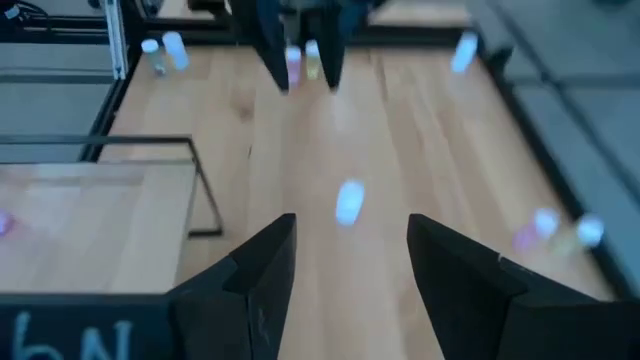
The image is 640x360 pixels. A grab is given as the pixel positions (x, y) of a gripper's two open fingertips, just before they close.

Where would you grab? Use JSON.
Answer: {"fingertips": [[330, 198], [367, 208]]}

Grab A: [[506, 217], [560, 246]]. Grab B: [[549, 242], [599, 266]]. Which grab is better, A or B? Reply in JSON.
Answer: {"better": "A", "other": "misses"}

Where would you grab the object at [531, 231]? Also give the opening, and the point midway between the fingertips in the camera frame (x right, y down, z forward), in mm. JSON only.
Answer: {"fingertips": [[520, 216], [549, 244]], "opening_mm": 47, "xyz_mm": [293, 71, 429]}

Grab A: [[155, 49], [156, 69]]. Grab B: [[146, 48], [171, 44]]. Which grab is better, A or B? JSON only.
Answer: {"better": "A", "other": "misses"}

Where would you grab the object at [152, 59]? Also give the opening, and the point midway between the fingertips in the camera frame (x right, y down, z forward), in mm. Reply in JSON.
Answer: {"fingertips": [[142, 62], [167, 56]], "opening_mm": 45, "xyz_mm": [-302, -220, 593]}

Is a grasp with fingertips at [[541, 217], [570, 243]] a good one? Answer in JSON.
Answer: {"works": false, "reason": "finger_hits_object"}

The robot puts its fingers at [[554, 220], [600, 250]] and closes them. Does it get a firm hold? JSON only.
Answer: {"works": true}

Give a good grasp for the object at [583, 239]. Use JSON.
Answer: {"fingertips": [[562, 221], [592, 252]]}

